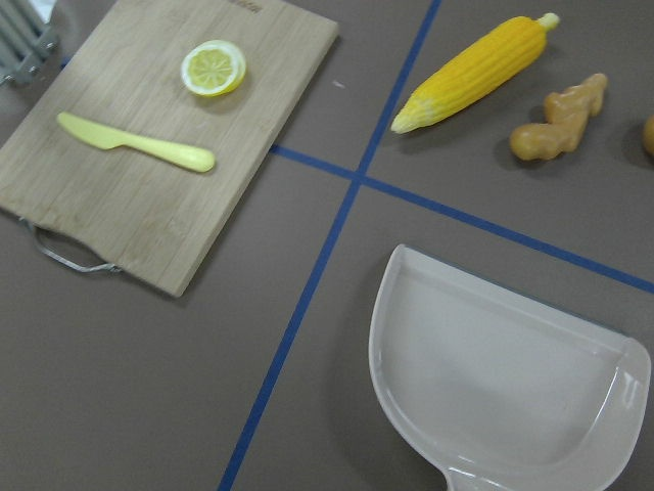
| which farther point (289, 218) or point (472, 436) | point (289, 218) |
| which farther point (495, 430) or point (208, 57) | point (208, 57) |
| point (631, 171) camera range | 0.474m |
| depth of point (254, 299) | 0.440m |
